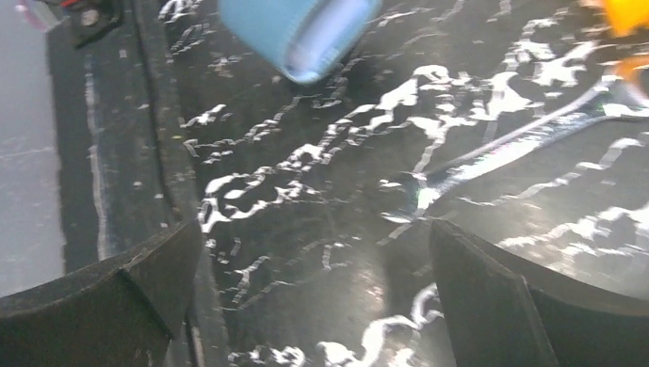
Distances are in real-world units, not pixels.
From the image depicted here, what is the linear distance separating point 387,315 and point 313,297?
52 mm

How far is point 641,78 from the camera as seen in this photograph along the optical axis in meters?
0.234

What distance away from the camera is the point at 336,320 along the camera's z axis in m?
0.269

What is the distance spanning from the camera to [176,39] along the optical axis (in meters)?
0.388

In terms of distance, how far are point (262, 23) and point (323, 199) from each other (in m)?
0.124

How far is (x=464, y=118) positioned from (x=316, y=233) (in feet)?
0.417

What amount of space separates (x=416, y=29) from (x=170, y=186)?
23.8 cm

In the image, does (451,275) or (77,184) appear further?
(77,184)

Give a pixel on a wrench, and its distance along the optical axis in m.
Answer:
(522, 139), 0.251 m

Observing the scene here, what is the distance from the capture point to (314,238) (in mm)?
288

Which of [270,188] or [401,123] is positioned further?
[270,188]

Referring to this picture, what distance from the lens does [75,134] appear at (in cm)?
40.9

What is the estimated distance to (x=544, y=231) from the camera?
23.6 centimetres

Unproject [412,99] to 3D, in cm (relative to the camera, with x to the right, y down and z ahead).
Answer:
(6.1, -5.9, 28.5)

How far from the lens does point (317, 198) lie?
0.294 m

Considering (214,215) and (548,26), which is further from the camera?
(214,215)

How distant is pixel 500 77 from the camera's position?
0.870 feet

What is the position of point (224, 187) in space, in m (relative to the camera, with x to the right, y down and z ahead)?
(-0.080, 0.003, 0.327)
